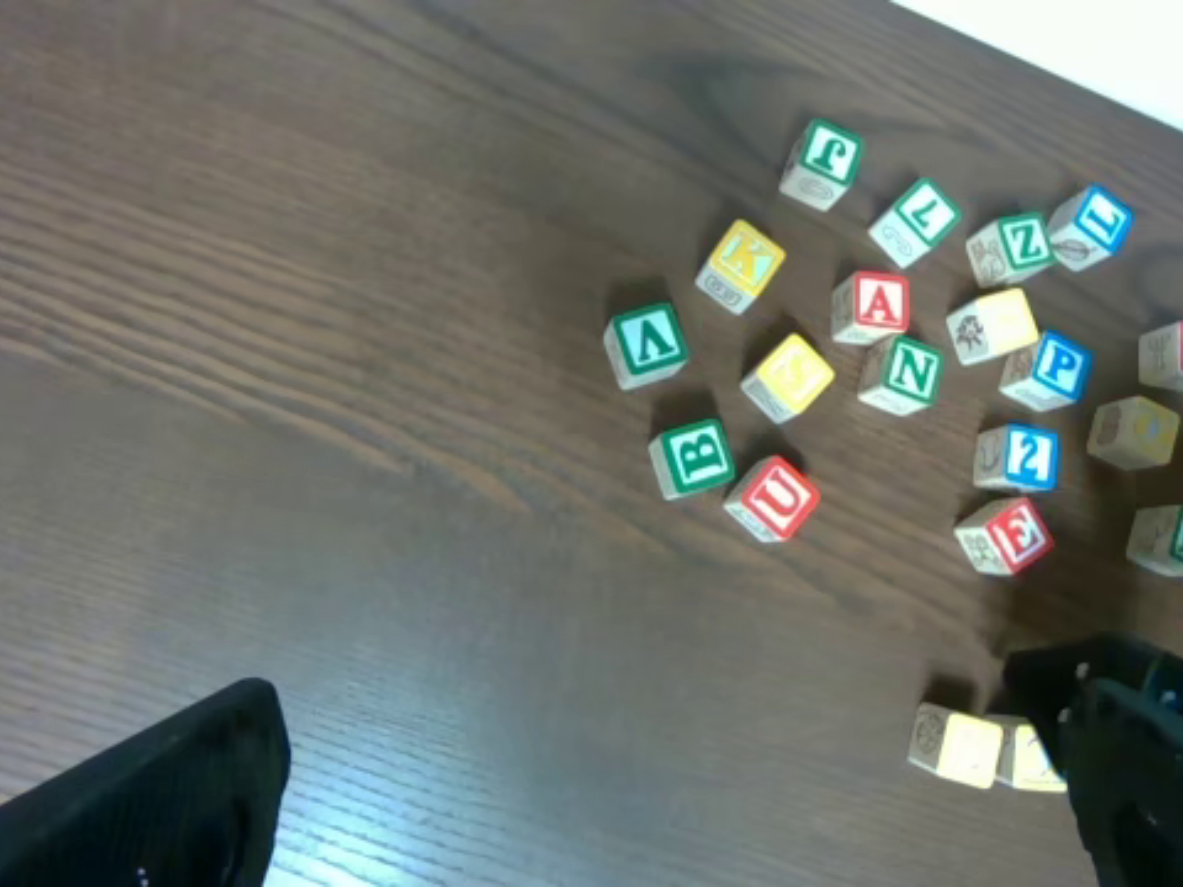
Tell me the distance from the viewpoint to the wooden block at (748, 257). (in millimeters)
around 396 millimeters
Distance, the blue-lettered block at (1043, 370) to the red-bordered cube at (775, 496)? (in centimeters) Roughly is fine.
around 17 centimeters
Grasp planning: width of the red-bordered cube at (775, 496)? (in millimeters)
around 35 millimeters
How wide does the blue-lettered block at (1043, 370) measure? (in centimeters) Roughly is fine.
around 4 centimeters
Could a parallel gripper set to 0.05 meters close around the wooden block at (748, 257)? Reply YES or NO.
YES
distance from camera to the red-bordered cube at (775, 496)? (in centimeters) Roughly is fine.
around 38 centimeters
